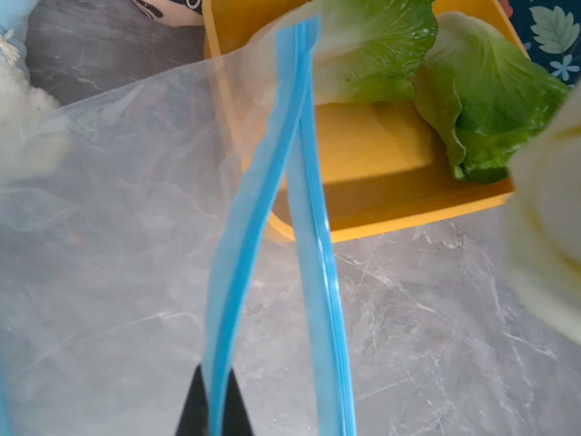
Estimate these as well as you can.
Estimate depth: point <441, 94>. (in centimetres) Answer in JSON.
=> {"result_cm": 37.4}
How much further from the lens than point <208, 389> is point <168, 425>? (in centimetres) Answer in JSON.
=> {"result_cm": 17.3}
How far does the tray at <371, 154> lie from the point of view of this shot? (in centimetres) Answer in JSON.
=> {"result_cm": 39.0}
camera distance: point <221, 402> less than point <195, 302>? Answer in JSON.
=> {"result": true}
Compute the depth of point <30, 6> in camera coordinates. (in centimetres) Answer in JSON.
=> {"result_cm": 19.1}
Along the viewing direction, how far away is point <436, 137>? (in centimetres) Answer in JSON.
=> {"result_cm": 43.3}
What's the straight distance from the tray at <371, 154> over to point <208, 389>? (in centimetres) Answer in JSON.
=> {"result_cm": 34.1}
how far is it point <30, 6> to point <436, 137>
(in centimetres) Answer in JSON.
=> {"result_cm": 41.8}
